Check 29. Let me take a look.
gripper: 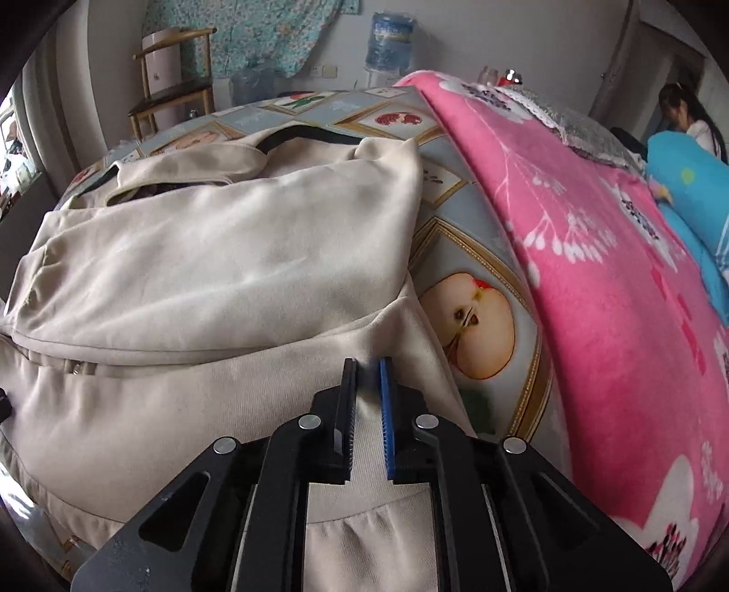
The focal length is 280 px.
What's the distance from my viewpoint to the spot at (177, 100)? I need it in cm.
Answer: 73.2 cm
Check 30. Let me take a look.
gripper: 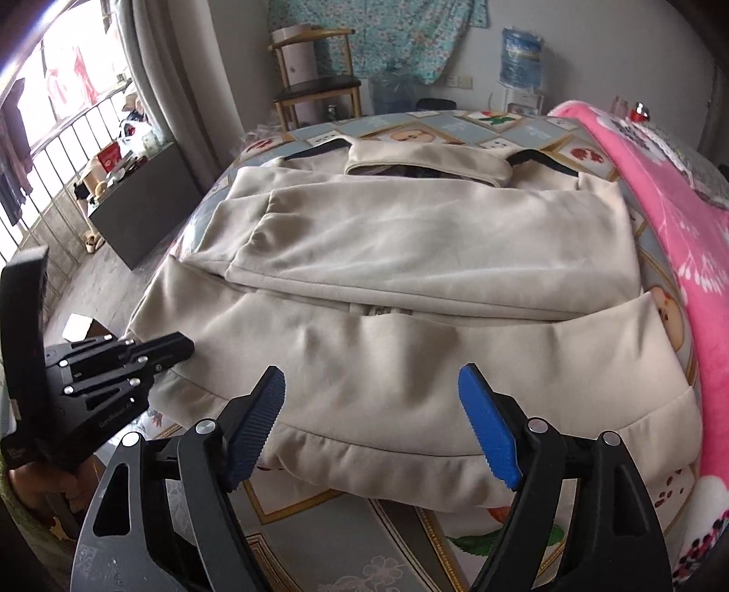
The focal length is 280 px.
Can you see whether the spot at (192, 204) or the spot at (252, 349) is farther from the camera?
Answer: the spot at (192, 204)
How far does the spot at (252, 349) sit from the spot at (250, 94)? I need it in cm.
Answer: 174.1 cm
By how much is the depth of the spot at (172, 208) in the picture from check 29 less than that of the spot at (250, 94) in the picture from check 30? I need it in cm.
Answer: 102.5 cm
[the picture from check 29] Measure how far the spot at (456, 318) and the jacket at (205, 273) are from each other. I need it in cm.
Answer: 16.2 cm
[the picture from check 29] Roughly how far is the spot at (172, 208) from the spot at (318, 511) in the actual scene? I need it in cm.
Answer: 24.9 cm
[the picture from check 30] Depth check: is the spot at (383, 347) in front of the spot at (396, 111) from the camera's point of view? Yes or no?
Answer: yes
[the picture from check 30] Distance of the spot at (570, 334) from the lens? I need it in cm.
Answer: 16.4 cm
